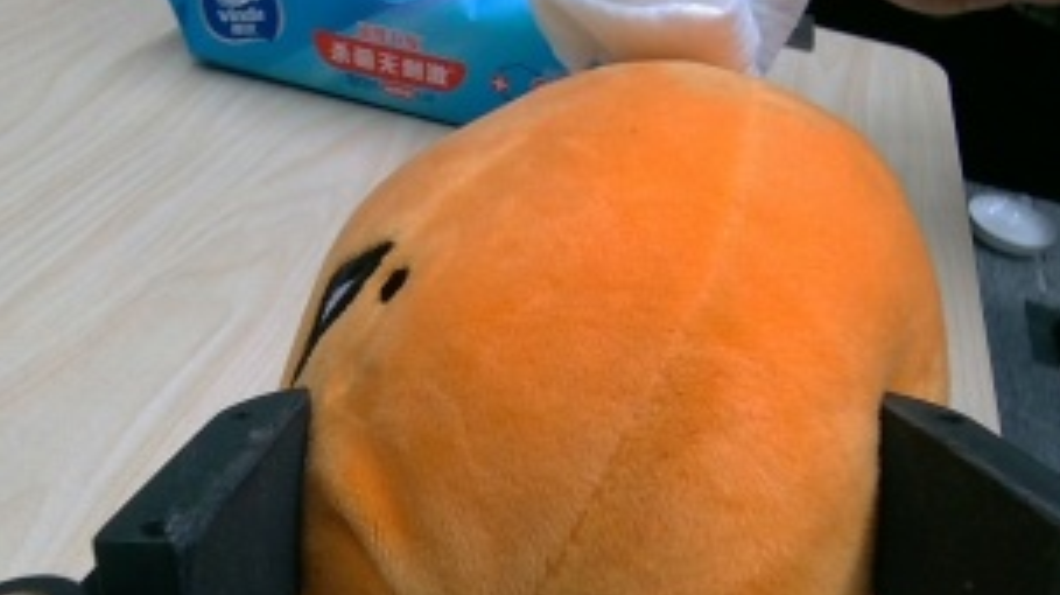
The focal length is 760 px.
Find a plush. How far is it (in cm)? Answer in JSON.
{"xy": [624, 316], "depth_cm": 7.1}
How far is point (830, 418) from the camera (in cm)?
7.4
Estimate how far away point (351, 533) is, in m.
0.07
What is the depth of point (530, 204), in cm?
8.0
